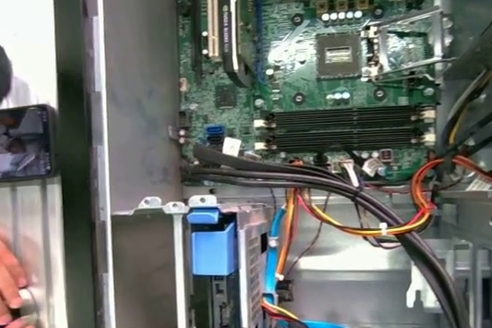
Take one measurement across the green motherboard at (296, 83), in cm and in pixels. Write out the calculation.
Physical size: about 24.4 cm
Endpoints: (180, 83), (434, 83)
Apparent size = 434 - 180 = 254 px
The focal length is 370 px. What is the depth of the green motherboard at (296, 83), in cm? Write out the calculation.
Distance from the camera = focal length * physical size / apparent size = 370 * 24.4 / 254 = 35.5 cm
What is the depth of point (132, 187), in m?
0.29
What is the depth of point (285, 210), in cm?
30.4
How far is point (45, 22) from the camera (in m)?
0.41
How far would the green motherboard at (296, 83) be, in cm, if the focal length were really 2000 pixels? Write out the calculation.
Distance from the camera = focal length * physical size / apparent size = 2000 * 24.4 / 254 = 192.1 cm
